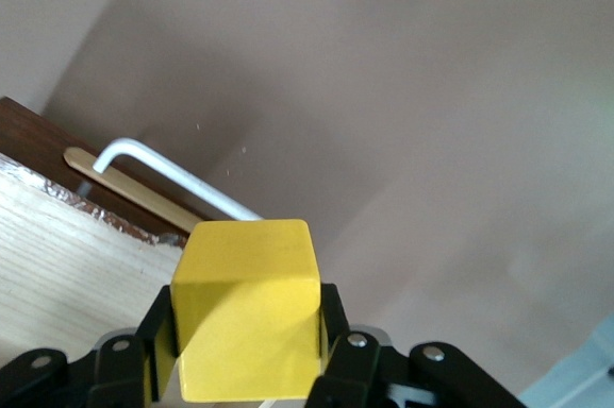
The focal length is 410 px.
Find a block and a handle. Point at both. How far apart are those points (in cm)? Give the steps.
Block: at (243, 307), depth ~ 13.1 cm
Handle: at (171, 173), depth ~ 29.7 cm
Offset in the image plane ~ 7.4 cm
Depth offset = 29.7 - 13.1 = 16.6 cm
Distance = sqrt(offset in the image plane**2 + depth offset**2) = sqrt(7.4**2 + 16.6**2) = 18.2 cm
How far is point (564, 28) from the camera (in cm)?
43.0
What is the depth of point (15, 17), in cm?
36.7
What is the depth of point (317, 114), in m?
0.44
